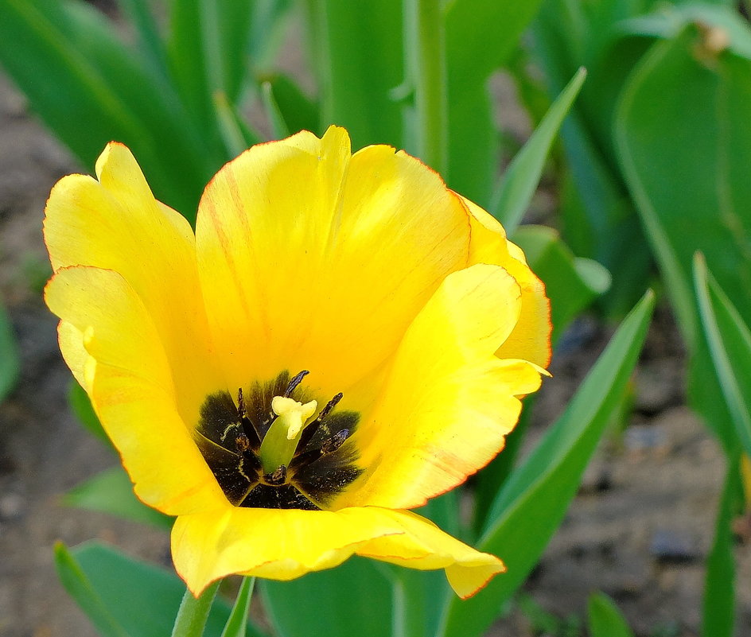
1. How broad is the dark flower center at (247, 435), in cm?
3.0
2. At what distance from the camera does the dark flower center at (247, 435) appear, in cm?
25.2
